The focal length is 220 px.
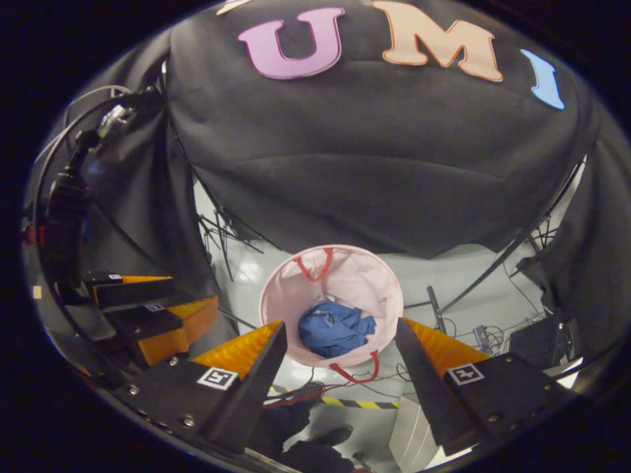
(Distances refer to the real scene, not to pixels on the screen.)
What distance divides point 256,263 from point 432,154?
1.095 metres

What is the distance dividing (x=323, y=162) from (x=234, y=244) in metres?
0.942

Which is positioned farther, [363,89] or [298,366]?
[298,366]

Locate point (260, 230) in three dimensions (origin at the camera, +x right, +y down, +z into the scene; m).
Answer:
(-0.282, -0.033, 1.051)

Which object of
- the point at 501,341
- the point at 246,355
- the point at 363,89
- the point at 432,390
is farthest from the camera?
the point at 501,341

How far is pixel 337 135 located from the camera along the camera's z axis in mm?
528

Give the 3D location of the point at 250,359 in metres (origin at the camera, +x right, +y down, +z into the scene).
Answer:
(-0.038, 0.075, 0.093)

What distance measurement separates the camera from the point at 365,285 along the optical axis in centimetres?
69.7

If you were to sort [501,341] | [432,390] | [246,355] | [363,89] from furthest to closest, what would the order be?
[501,341], [363,89], [246,355], [432,390]

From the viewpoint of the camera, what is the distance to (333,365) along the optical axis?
1.209ft

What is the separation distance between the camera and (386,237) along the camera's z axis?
90.8cm

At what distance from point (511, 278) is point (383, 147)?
1166 millimetres

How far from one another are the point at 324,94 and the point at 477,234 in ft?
3.000

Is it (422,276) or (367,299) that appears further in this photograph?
(422,276)

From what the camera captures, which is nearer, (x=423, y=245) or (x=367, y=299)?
(x=367, y=299)

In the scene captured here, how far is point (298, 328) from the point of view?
74.9 cm

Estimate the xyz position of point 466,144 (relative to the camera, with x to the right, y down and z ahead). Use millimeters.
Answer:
(415, -303, 426)

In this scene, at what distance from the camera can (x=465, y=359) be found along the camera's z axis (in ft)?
0.229

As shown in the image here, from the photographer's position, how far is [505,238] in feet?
2.627

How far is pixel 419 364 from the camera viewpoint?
0.280 ft

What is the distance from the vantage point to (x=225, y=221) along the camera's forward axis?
3.163 feet

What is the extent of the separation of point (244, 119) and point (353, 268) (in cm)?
65.8

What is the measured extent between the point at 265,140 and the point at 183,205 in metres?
0.450
